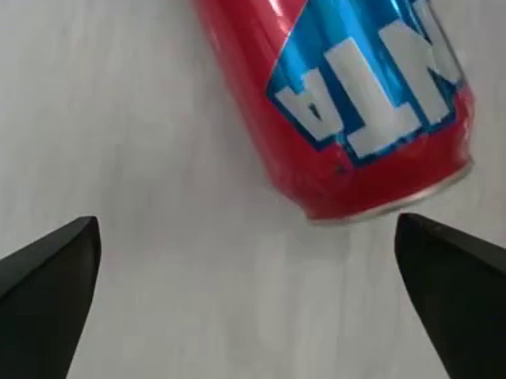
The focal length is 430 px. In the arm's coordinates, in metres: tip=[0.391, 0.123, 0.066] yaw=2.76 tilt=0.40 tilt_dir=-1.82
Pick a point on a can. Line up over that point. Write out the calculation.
Can: pixel (339, 64)
Going straight down, the gripper lands at: (242, 223)
Gap right in the picture: about 0.023 m
Gap up in the picture: about 0.046 m
Picture right, in the arm's axes = (cos(yaw), sin(yaw)) = (cos(2.76), sin(2.76)) = (-0.928, 0.372)
Picture up, in the arm's axes = (-sin(yaw), cos(yaw)) = (-0.372, -0.928)
Move = gap right * picture right + gap up * picture up = 0.023 * (-0.928, 0.372) + 0.046 * (-0.372, -0.928) = (-0.038, -0.034) m
Goal = tip + move = (0.391, 0.123) + (-0.038, -0.034) = (0.353, 0.089) m
Length of the move = sqrt((-0.038)^2 + (-0.034)^2) = 0.051 m
Lined up to begin with (within 0.02 m)? 0.051 >= 0.02, so no
